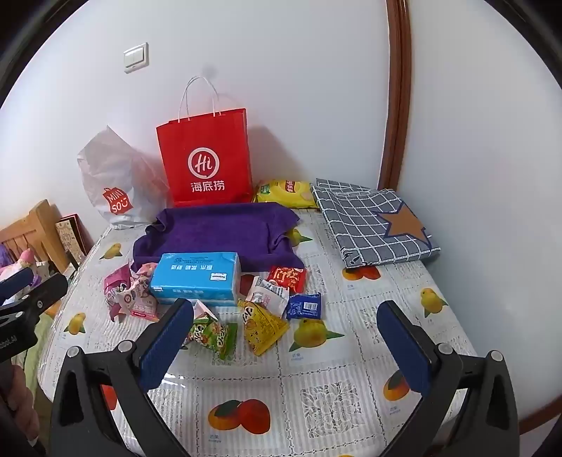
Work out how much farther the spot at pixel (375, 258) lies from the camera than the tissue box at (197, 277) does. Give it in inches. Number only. 3.3
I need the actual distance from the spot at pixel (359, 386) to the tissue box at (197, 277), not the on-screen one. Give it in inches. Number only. 11.8
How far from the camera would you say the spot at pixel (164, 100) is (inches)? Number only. 18.2
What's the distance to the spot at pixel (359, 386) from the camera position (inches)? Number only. 9.4
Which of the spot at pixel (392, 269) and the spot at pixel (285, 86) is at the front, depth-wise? spot at pixel (392, 269)
